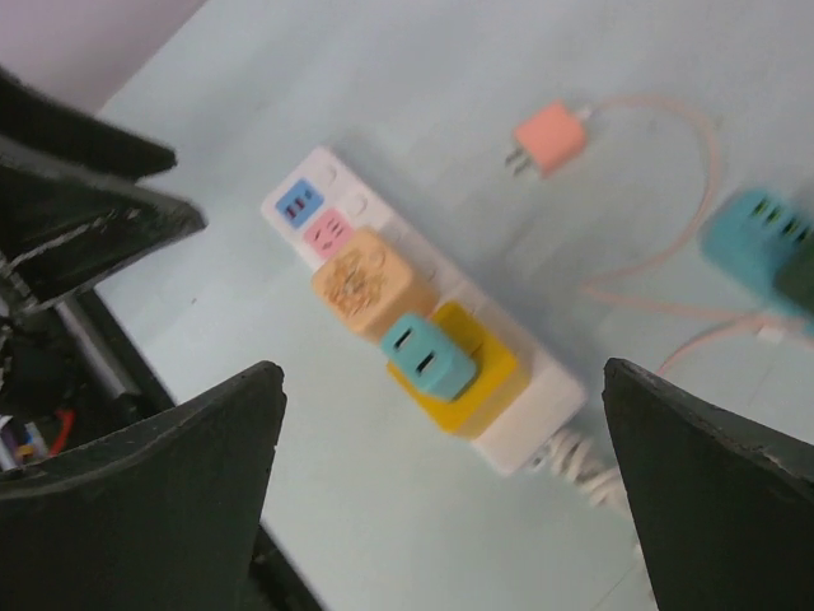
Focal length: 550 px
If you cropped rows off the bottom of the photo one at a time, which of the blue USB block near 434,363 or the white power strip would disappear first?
The blue USB block
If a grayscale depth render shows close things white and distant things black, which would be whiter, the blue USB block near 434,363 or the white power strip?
The blue USB block
